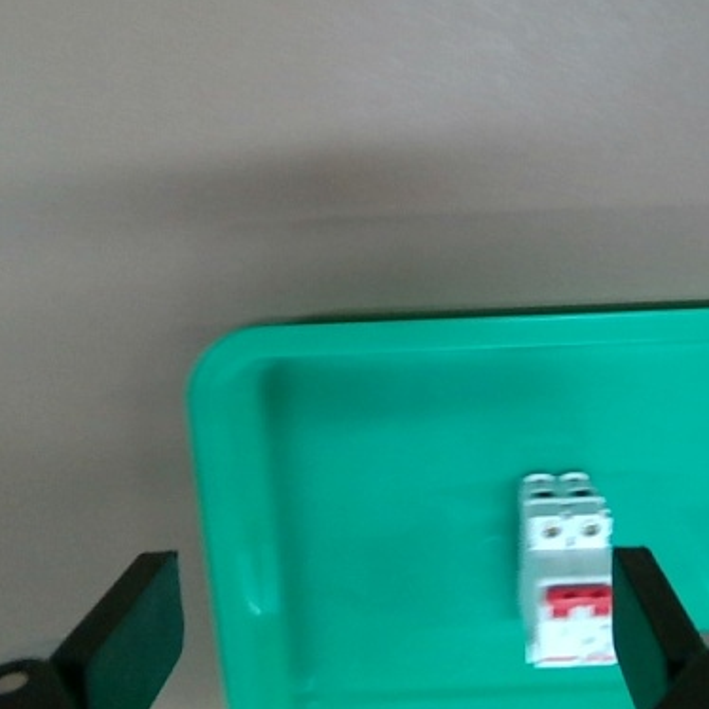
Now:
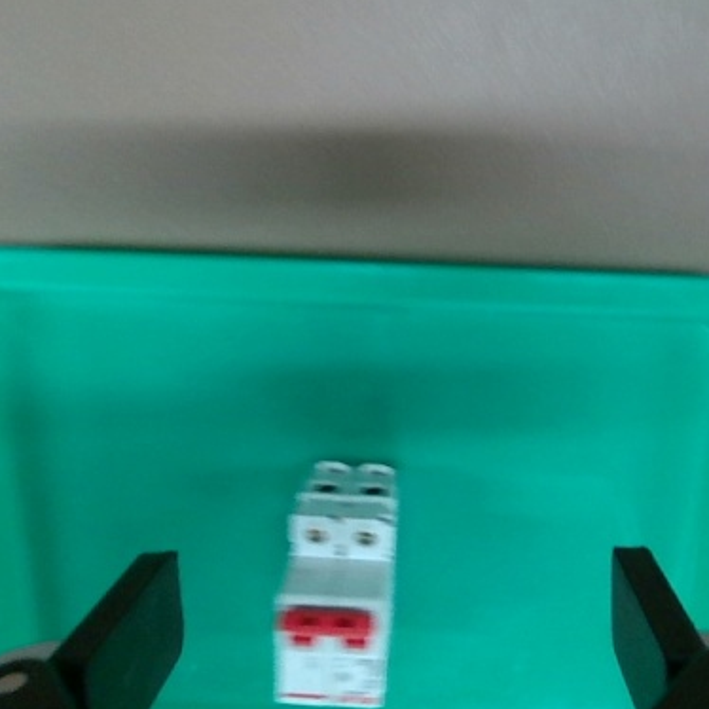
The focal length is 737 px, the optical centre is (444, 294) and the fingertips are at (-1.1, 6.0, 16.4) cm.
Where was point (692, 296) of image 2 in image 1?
out of view
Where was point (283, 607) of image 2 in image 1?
[542, 588]
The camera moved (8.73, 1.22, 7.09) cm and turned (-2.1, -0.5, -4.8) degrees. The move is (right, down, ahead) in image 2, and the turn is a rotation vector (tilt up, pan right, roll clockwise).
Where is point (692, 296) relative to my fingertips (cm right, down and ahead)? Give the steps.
Match in image 1: out of view, so can't triangulate
Depth by eye ≈ 25.4 cm
Right of the camera = (x - centre x) · depth / focal length = (692 - 444) · 25.4 / 737 = 8.5 cm
Down from the camera = (y - centre y) · depth / focal length = (296 - 294) · 25.4 / 737 = 0.1 cm
From the fingertips = (right, down, depth) - fingertips = (8.5, 0.1, 25.4) - (-1.1, 6.0, 16.4) = (9.6, -5.9, 9.0) cm
If I closed now, would that point be between the fingertips? no
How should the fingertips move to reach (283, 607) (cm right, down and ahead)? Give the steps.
Match in image 1: (542, 588)
Lens distortion: small
Without the rotation = (542, 588) rotated by (2.1, 0.5, 4.8) degrees = (524, 565)
Parallax in x = 524 - 283 = 241 px
Pixels from centre = 524 - 444 = 80 px
Depth = (focal length · move right - pixels from centre · move ahead) / parallax = (737 · 8.73 - 80 · 7.09) / 241 = (6434.01 - 567.2) / 241 = 5866.81 / 241 = 24.3 cm
Right of the camera = (x - centre x) · depth / focal length = (283 - 444) · 24.3 / 737 = -5.3 cm
Down from the camera = (y - centre y) · depth / focal length = (607 - 294) · 24.3 / 737 = 10.3 cm
From the fingertips = (right, down, depth) - fingertips = (-5.3, 10.3, 24.3) - (-1.1, 6.0, 16.4) = (-4.2, 4.3, 7.9) cm
If I closed now, would that point be between the fingertips? no
